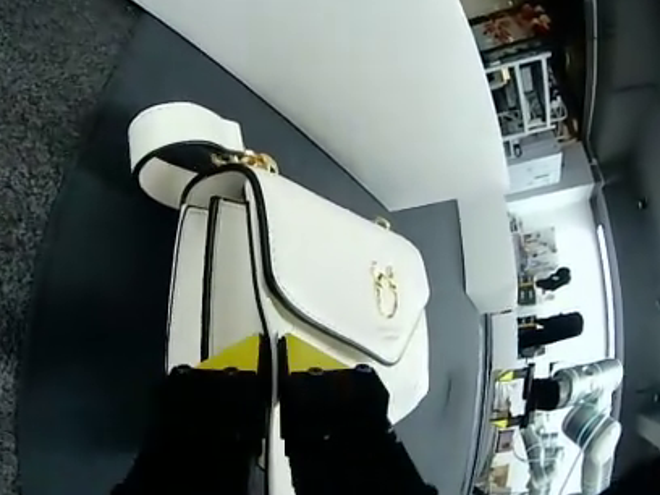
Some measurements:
Say how far the point at <555, 212> is from the white bag at <324, 272>. Use m.
=> About 5.63 m.
Find the depth of the white bag at <324, 272>. Use m.
=> About 0.14 m.
Can you measure the point at <489, 62> to the point at <481, 222>? Use m.
=> About 2.31 m.
Report the depth difference of the point at <503, 41> with respect to the point at <280, 325>. Use m.
=> About 2.13 m.
Estimate the true distance between the point at <503, 41> and the point at <280, 325>. Use m.
=> About 3.15 m.
What's the as-the-crow-flies distance from the point at <518, 235> to the point at <469, 440>? Use m.
=> About 4.66 m.
